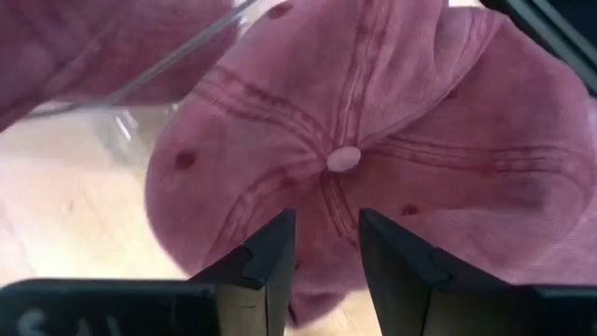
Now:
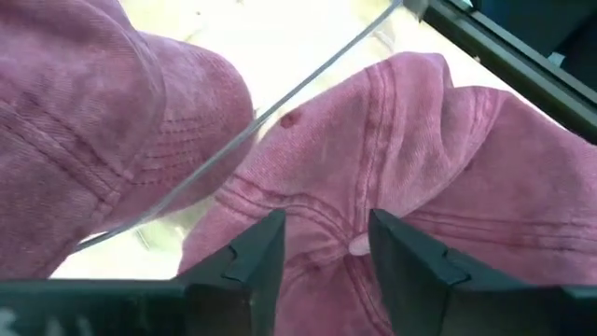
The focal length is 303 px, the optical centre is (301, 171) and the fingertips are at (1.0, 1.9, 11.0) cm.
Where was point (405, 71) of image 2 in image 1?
out of view
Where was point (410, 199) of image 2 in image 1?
[394, 115]
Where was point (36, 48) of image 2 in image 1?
out of view
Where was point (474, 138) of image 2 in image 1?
[464, 60]
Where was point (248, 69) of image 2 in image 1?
out of view
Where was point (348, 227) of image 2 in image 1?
[328, 140]
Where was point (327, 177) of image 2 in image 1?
[312, 81]
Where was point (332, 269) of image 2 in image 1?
[307, 185]
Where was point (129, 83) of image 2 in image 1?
out of view
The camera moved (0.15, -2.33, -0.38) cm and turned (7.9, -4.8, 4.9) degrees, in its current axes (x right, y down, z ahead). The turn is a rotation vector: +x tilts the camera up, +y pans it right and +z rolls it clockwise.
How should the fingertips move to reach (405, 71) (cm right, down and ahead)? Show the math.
Match in image 1: out of view, so can't triangulate
Depth ≈ 13.5 cm
Right of the camera = (x − centre x) × depth ÷ focal length = (405 − 301) × 13.5 ÷ 303 = 4.6 cm
Down from the camera = (y − centre y) × depth ÷ focal length = (71 − 171) × 13.5 ÷ 303 = -4.5 cm
Offset = (right, down, depth) − fingertips = (4.6, -4.5, 13.5) − (1.0, 1.9, 11.0) = (3.6, -6.4, 2.5) cm
Between the fingers? no
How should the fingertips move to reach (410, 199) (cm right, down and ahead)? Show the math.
Match in image 1: (394, 115)
Lens distortion: small
With the camera's turn undone = (394, 115) rotated by (-7.9, 4.8, -4.9) degrees = (417, 148)
Shift in y = 148 − 199 = -51 px
Pixels from centre = 148 − 171 = -23 px
Depth = (focal length × move down − pixels from centre × move ahead) ÷ shift = (303 × (-2.33) − (-23) × (-0.38)) ÷ (-51) = (-705.99 − 8.74) ÷ (-51) = -714.73 ÷ (-51) = 14.0 cm
Right of the camera = (x − centre x) × depth ÷ focal length = (410 − 301) × 14.0 ÷ 303 = 5.0 cm
Down from the camera = (y − centre y) × depth ÷ focal length = (199 − 171) × 14.0 ÷ 303 = 1.3 cm
Offset = (right, down, depth) − fingertips = (5.0, 1.3, 14.0) − (1.0, 1.9, 11.0) = (4.0, -0.6, 3.0) cm
Between the fingers? no
